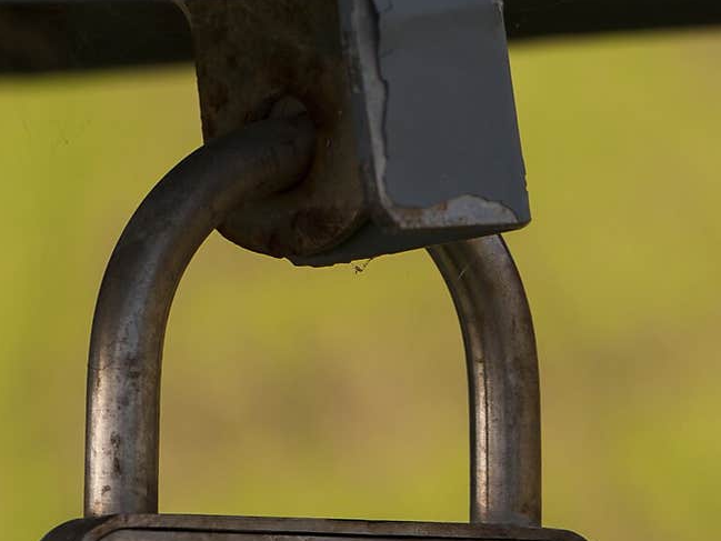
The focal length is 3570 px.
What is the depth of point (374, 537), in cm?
38.5
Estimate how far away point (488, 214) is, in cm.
36.5
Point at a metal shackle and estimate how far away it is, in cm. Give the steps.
Position in the image: (158, 286)
Endpoints: (100, 294), (537, 378)
Size in pixels = √((537 - 100)² + (378 - 294)²) = 445 px
True size ≈ 4.9 cm
Depth = focal length × true size / size in pixels = 3570 × 4.9 / 445 = 39.3 cm
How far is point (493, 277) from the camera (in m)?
0.419
